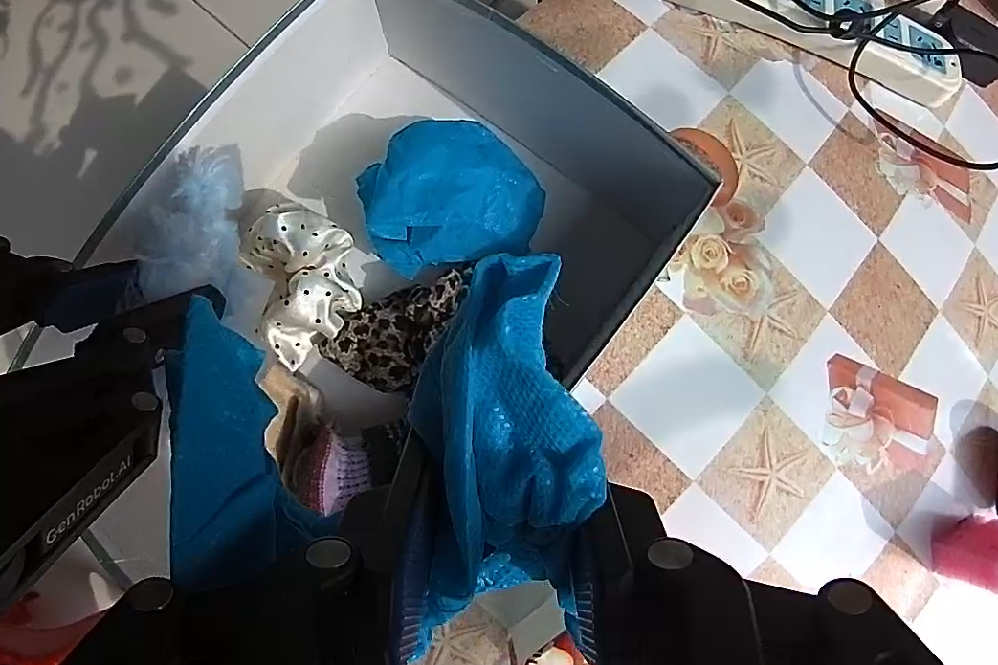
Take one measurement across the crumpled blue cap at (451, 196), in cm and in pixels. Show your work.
Real size ≈ 6.8 cm
Opposite edges: (435, 119), (466, 262)
Size in the image = sqrt((466 - 435)^2 + (262 - 119)^2) = 146 px
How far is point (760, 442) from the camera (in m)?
0.30
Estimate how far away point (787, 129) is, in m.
0.33
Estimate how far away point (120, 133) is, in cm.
96.4
